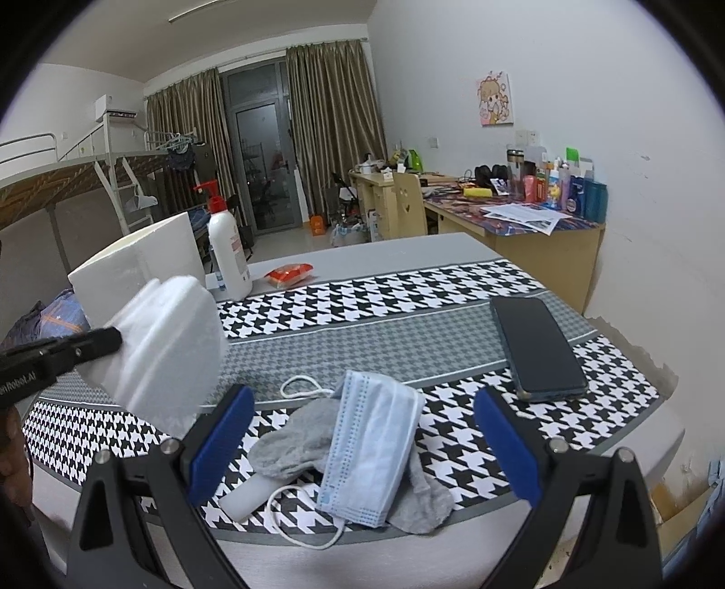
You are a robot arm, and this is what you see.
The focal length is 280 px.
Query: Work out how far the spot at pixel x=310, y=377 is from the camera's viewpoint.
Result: 26.4cm
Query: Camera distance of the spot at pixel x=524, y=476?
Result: 6.3cm
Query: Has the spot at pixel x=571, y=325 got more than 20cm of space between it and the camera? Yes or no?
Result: yes
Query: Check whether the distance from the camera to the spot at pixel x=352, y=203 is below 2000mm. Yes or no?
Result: no
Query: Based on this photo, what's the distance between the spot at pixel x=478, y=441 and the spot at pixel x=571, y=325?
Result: 20.8cm
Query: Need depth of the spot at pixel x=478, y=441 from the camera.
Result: 18.1cm
